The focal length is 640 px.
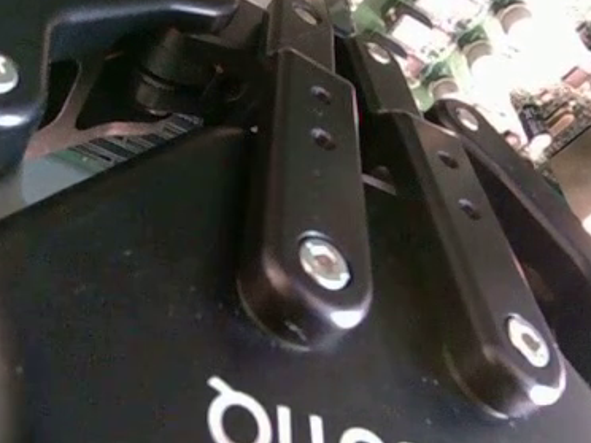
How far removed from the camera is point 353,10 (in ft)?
0.541

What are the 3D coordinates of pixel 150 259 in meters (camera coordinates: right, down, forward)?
(-0.015, 0.004, 0.063)

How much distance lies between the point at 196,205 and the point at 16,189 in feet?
0.069

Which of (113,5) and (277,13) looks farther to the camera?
(277,13)

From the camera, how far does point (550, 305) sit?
0.102 m

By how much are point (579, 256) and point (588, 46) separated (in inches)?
3.85

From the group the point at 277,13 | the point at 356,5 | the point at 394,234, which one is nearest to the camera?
the point at 394,234

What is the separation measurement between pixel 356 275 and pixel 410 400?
0.014 metres

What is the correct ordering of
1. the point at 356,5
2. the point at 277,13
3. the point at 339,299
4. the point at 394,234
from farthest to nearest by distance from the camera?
1. the point at 356,5
2. the point at 277,13
3. the point at 394,234
4. the point at 339,299

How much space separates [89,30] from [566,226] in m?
0.080

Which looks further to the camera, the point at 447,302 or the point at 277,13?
the point at 277,13

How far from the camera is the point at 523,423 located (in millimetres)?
71

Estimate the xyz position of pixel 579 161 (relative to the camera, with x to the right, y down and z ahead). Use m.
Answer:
(0.083, -0.018, 0.195)

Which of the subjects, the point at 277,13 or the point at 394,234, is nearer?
the point at 394,234

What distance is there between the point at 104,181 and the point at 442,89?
130 mm

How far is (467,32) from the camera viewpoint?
171mm

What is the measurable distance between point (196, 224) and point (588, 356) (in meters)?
0.059

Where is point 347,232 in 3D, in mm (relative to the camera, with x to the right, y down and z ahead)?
(6, 1, 72)

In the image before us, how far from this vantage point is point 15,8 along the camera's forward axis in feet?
0.250

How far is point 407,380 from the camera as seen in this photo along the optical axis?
67 mm

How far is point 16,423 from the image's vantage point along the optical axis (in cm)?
4.6

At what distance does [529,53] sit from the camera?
17.7cm

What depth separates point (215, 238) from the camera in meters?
0.069
